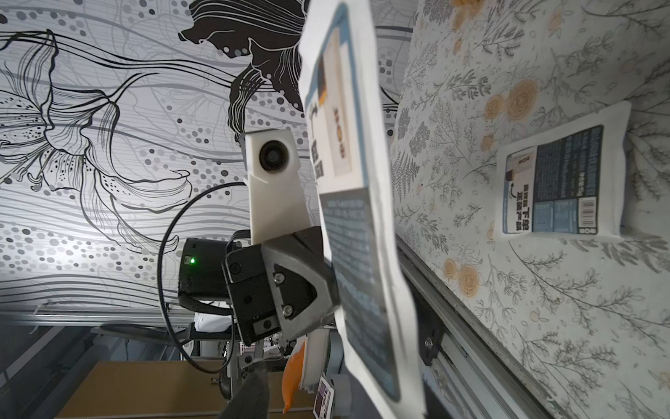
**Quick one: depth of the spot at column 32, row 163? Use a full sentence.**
Measured from the camera, the spot at column 32, row 163 is 607 mm away.

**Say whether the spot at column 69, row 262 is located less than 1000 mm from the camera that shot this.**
Yes

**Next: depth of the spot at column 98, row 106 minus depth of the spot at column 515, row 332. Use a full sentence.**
Relative to the spot at column 515, row 332, the spot at column 98, row 106 is further back by 318 mm.

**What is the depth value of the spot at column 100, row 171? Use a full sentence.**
The estimated depth of the spot at column 100, row 171 from the camera is 635 mm.

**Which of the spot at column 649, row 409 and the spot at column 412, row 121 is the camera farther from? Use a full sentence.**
Depth comparison of the spot at column 649, row 409 and the spot at column 412, row 121: the farther is the spot at column 412, row 121.

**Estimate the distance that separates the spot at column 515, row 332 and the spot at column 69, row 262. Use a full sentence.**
The estimated distance from the spot at column 69, row 262 to the spot at column 515, row 332 is 918 mm.

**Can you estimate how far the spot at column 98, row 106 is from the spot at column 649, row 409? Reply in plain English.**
Straight-line distance, the spot at column 649, row 409 to the spot at column 98, row 106: 884 mm.

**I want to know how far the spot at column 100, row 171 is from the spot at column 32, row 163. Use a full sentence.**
The straight-line distance between the spot at column 100, row 171 and the spot at column 32, row 163 is 127 mm.

